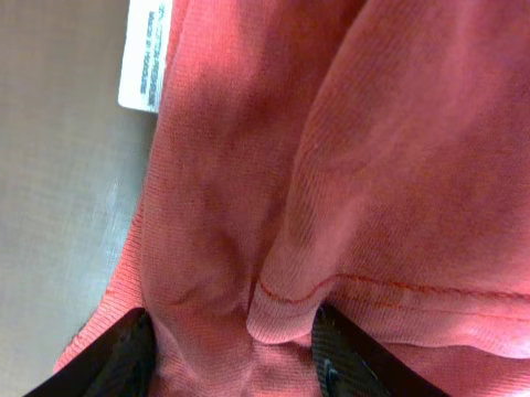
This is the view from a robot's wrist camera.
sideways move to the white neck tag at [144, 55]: 1.9 cm to the left.
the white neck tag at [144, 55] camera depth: 8.1 cm.
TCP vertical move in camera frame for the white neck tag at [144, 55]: Up.
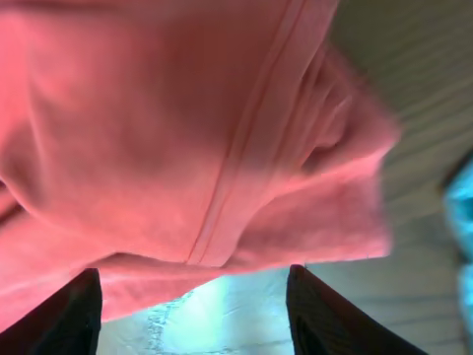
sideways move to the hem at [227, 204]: 1.7 cm to the right.
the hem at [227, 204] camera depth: 15.7 cm.
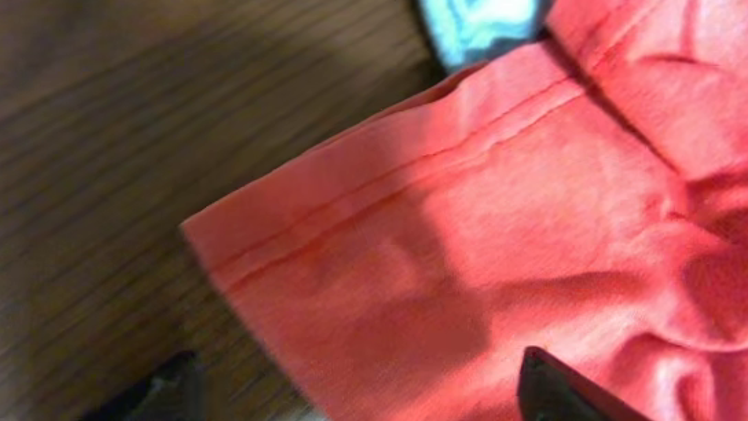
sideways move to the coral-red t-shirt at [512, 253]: 4.0 cm to the right.
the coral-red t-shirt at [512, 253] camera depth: 11.5 cm.
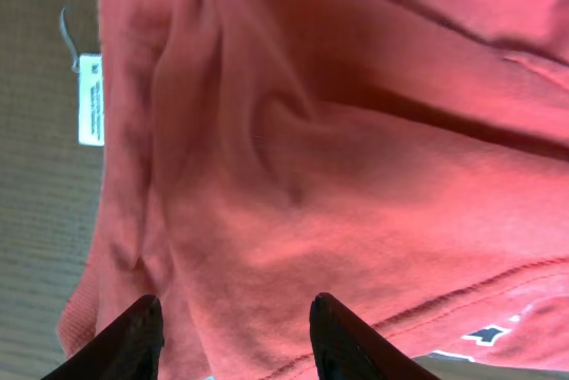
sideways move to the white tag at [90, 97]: 5.3 cm to the left.
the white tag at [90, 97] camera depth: 12.5 cm.
